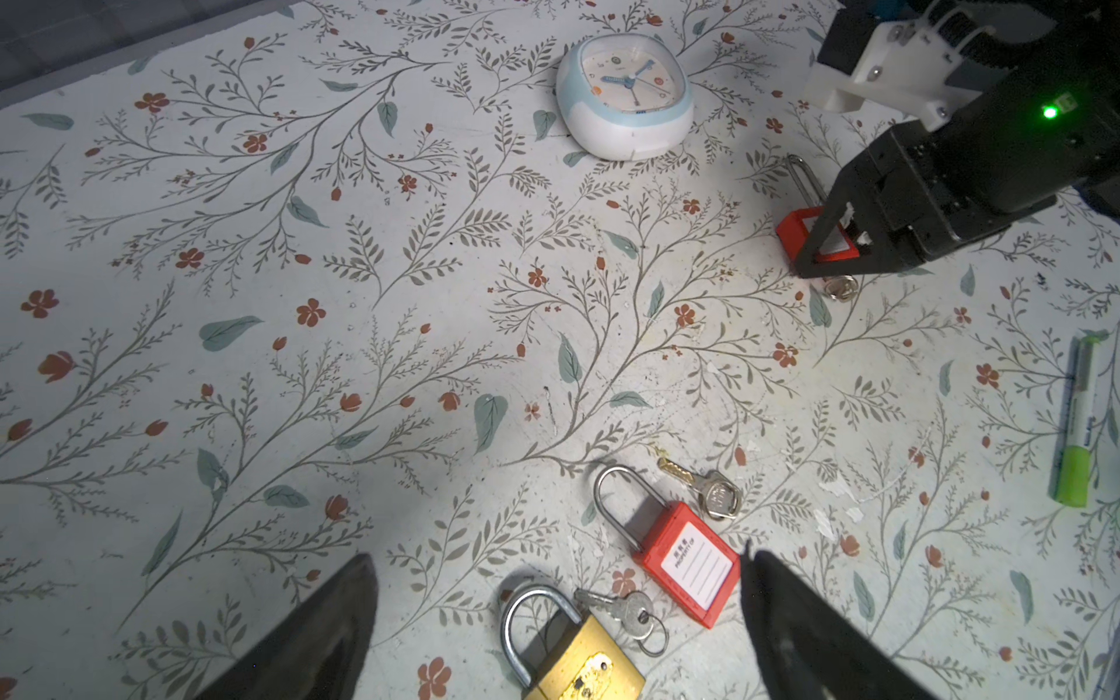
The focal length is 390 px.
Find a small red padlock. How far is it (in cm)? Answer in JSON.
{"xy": [682, 555], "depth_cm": 20.8}
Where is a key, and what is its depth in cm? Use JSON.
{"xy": [721, 497], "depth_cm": 23.7}
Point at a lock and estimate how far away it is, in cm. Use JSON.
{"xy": [588, 669], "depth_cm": 18.8}
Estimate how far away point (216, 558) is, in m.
0.20
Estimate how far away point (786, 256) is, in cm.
30.6
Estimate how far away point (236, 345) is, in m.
0.23
